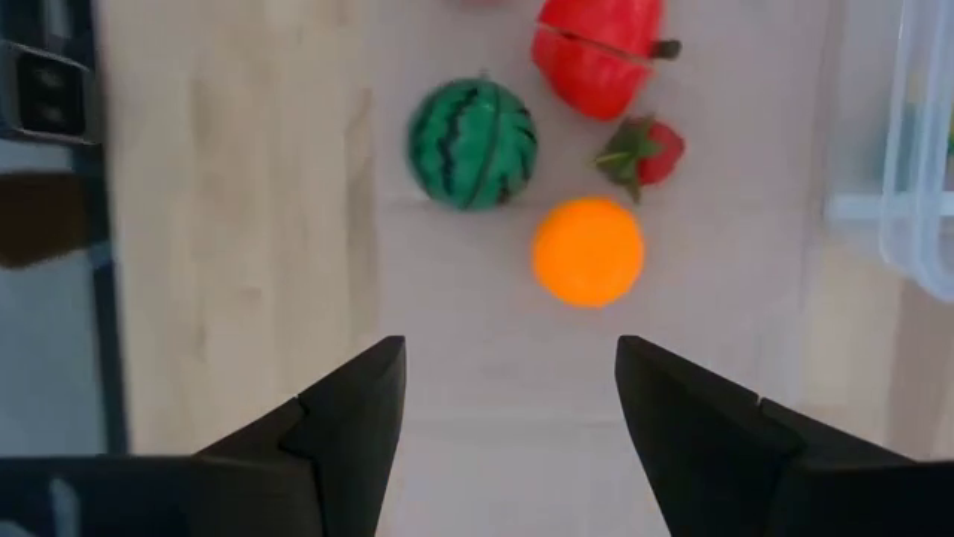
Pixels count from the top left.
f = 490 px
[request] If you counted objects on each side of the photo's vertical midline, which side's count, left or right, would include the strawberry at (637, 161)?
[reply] right
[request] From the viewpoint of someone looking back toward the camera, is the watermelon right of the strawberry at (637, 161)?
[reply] yes
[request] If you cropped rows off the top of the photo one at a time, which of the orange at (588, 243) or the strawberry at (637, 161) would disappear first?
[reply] the strawberry
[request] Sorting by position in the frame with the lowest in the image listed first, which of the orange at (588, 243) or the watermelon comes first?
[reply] the orange
